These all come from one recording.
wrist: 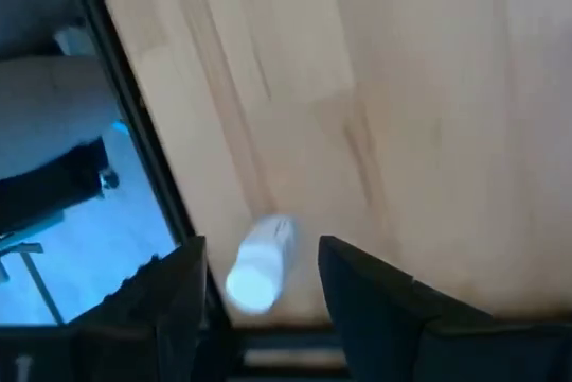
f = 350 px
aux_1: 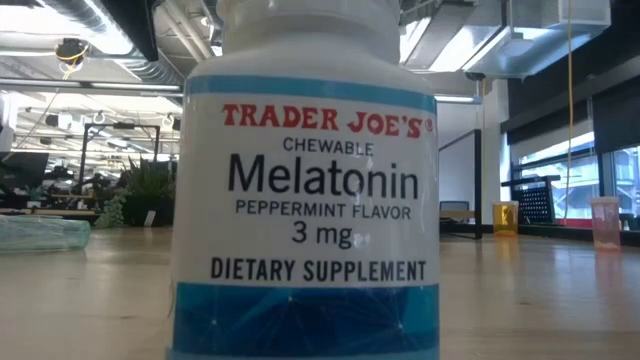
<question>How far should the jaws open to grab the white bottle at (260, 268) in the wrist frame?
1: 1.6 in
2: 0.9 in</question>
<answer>1</answer>
